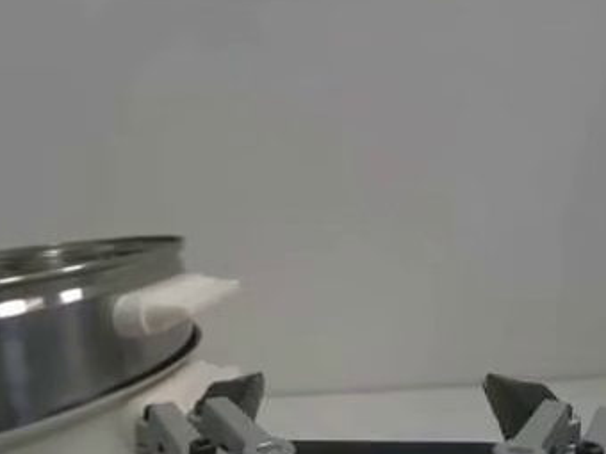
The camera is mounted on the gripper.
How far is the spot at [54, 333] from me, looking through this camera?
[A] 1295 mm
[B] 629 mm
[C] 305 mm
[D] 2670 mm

[C]

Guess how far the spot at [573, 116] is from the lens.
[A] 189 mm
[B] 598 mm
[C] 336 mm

[B]

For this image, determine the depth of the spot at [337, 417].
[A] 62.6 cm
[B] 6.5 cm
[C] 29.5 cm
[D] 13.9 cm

[A]

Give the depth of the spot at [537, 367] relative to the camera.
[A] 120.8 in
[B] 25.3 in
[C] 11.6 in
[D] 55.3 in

[B]

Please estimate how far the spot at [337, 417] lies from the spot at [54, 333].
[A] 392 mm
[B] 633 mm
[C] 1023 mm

[A]

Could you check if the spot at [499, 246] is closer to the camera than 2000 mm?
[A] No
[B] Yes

[B]

